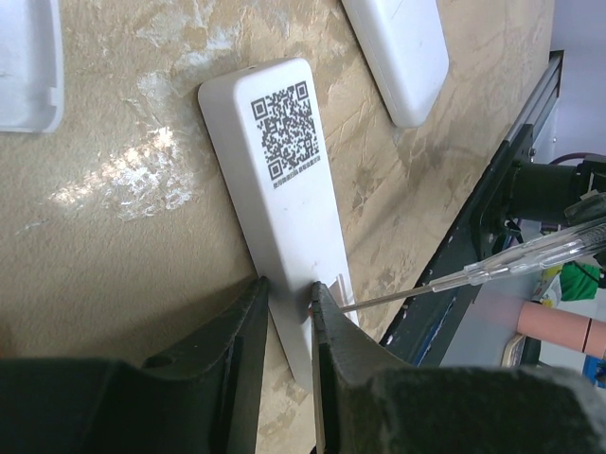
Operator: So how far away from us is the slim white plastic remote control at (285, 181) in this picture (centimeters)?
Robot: approx. 12.3 cm
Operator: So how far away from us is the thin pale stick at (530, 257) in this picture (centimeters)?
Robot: approx. 14.1 cm
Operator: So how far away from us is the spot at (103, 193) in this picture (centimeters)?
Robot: approx. 9.9 cm
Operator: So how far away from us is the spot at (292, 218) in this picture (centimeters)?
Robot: approx. 12.9 cm
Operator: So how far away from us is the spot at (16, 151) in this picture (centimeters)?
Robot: approx. 8.3 cm
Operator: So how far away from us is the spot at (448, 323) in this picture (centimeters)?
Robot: approx. 34.6 cm
